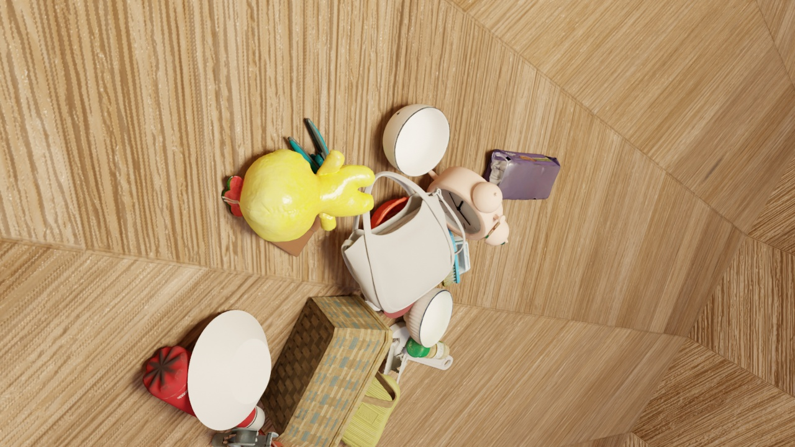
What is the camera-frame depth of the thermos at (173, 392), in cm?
87.0
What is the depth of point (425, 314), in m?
1.089
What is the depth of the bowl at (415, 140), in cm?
90.4
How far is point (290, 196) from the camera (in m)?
0.747
